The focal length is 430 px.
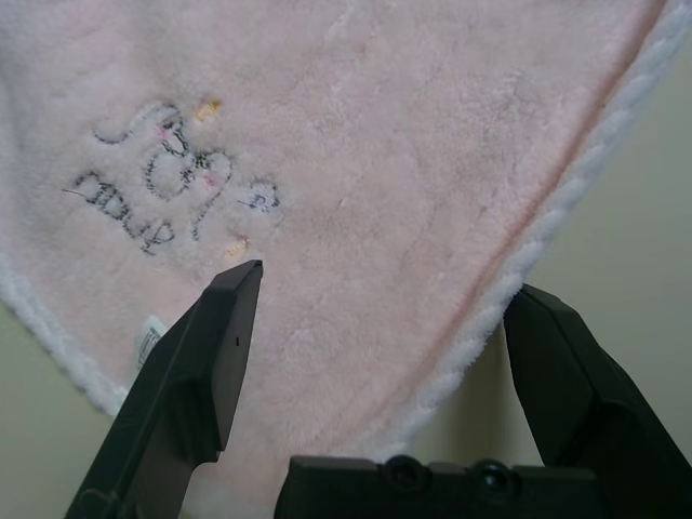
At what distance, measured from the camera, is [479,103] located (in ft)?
0.439

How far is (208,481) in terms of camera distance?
0.454ft

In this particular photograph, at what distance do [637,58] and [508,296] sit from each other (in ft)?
0.262

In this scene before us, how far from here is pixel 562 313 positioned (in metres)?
0.098

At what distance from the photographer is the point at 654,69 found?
122 mm

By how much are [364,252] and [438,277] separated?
0.024 meters

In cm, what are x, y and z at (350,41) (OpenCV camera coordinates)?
(0.2, -7.5, 14.5)

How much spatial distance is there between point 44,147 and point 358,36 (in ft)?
0.395

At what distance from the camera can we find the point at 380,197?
137 millimetres

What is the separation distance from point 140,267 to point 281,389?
0.215 ft

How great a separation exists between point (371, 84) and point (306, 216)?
0.049 meters

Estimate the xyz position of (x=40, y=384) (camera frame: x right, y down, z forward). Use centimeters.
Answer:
(-11.2, 4.5, 15.5)

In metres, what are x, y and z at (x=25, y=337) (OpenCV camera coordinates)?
(-0.120, 0.028, 0.158)

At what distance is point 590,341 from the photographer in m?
0.089

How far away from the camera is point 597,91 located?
0.418 feet

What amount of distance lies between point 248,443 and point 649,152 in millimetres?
153

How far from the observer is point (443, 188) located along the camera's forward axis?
133mm

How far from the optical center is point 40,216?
0.156 metres
